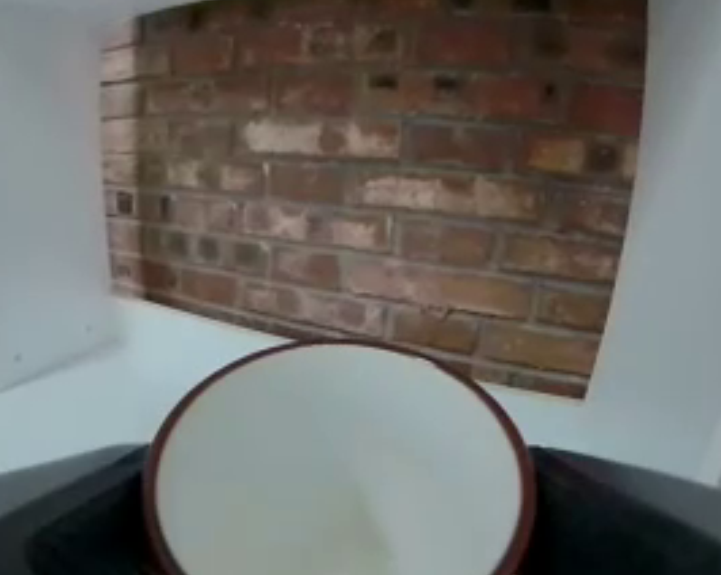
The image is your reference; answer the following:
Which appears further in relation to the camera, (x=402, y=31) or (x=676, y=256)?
(x=402, y=31)

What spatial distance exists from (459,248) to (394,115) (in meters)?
0.179

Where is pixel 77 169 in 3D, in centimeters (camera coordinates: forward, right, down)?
(51.8, -42.0, -17.0)

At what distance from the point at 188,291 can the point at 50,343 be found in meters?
0.233

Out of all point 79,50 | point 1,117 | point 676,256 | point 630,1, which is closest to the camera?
point 676,256

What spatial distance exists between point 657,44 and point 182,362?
27.10 inches

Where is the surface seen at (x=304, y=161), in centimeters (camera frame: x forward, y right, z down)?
(52.2, -7.3, -16.6)

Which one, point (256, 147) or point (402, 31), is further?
point (256, 147)

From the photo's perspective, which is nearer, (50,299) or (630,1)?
(630,1)

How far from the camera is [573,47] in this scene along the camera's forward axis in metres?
0.377

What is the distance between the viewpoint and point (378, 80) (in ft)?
1.504

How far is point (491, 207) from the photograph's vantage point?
462mm

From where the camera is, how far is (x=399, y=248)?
51.4 cm

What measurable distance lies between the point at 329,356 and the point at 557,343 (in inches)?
18.31

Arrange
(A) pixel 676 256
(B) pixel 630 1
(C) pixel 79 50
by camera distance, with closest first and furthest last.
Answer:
1. (A) pixel 676 256
2. (B) pixel 630 1
3. (C) pixel 79 50

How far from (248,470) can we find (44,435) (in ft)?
1.669

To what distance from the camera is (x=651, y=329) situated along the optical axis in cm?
26.9

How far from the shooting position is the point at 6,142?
1.328ft

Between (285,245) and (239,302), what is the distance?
0.131 metres

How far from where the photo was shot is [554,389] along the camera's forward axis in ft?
1.630

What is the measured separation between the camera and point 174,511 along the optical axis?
0.066 metres

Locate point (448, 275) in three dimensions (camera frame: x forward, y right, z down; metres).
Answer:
(0.504, 0.110, -0.015)

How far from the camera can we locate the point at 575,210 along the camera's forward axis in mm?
431
